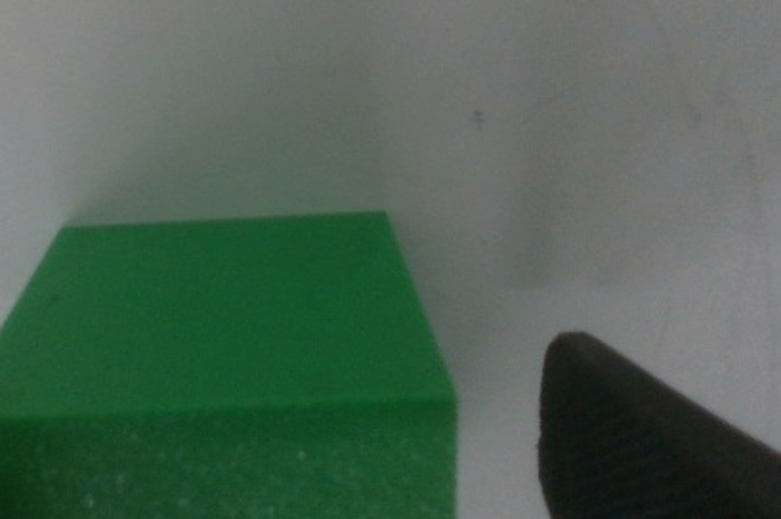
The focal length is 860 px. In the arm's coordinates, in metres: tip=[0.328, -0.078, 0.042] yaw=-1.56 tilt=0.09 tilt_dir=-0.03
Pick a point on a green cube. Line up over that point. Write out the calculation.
Green cube: pixel (220, 365)
Spot straight below the gripper: (291, 345)
Error right in the picture: about -0.009 m
Error up in the picture: about 0.018 m (as if seen from straight overhead; perspective puts the point's pixel below the landing spot)
Picture right, in the arm's axes = (cos(yaw), sin(yaw)) = (cos(-1.56), sin(-1.56)) = (0.011, -1.000)
Picture up, in the arm's axes = (-sin(yaw), cos(yaw)) = (1.000, 0.011)
Move = error right * picture right + error up * picture up = -0.009 * (0.011, -1.000) + 0.018 * (1.000, 0.011) = (0.018, 0.009) m
Goal = tip + move = (0.328, -0.078) + (0.018, 0.009) = (0.346, -0.069) m
Length of the move = sqrt(0.018^2 + 0.009^2) = 0.02012 m
Lined up before the move (within 0.02 m)? 0.02012 >= 0.02, so no
